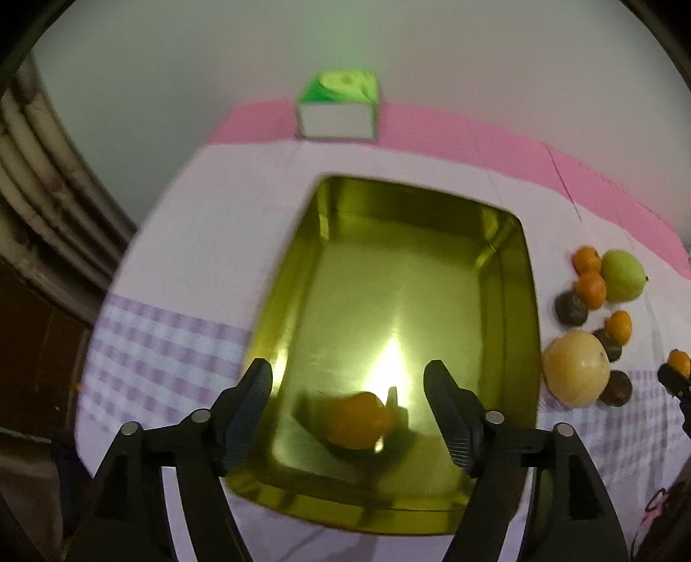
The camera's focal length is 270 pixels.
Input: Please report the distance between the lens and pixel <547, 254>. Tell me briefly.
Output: Roughly 22.2 cm.
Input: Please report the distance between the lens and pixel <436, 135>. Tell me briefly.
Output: Roughly 30.9 cm.
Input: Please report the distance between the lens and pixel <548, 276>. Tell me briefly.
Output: Roughly 21.1 cm.
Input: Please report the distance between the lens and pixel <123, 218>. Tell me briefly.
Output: Roughly 70.8 cm.
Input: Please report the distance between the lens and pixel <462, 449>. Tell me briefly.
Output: Roughly 6.9 cm.
